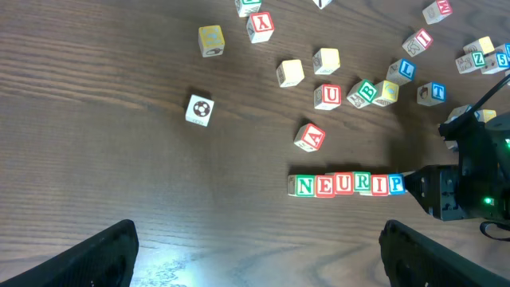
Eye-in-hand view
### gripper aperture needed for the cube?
About 3.9 cm

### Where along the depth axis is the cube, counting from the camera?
About 36.8 cm

